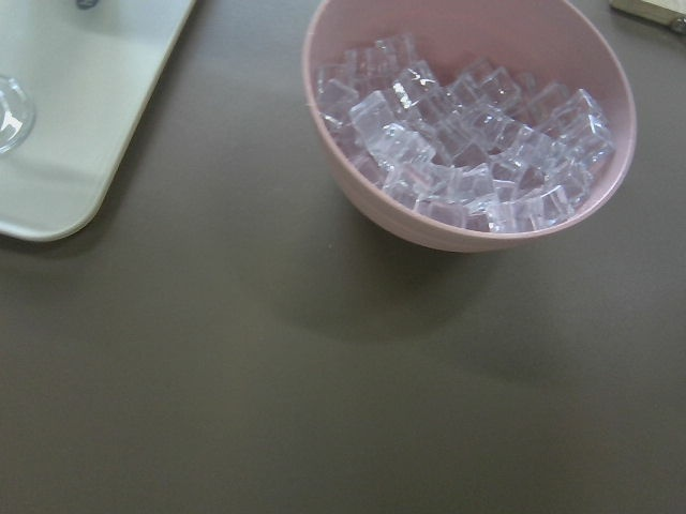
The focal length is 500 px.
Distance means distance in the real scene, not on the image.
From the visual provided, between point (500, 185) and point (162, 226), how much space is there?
0.21 metres

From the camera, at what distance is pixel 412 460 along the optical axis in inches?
11.38

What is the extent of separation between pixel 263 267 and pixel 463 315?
0.13m

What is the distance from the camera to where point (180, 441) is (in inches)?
10.86

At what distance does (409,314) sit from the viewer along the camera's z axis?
321mm

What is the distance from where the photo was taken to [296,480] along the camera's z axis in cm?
27.7

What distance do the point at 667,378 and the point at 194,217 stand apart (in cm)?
33.0

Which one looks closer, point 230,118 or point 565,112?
point 565,112

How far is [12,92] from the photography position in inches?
13.54

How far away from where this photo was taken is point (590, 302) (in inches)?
13.47

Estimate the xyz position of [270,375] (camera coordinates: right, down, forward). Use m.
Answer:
(-0.043, 0.068, 0.295)

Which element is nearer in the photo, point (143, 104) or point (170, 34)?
point (143, 104)

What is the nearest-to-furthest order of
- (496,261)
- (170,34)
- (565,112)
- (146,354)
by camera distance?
1. (146,354)
2. (565,112)
3. (496,261)
4. (170,34)

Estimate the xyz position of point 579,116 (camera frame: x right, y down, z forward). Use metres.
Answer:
(0.147, -0.090, 0.310)

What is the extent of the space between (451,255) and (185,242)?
0.581 ft

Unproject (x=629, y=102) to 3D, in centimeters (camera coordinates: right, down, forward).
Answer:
(17.3, -9.5, 30.0)

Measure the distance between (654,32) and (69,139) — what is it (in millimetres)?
502

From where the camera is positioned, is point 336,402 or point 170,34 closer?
point 336,402

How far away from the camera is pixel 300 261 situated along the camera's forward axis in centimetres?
32.6

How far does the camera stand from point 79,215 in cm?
31.1

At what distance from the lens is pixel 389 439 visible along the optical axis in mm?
292

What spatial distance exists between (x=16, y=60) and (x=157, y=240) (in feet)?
0.58

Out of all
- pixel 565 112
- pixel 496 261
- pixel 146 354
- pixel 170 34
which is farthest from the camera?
pixel 170 34
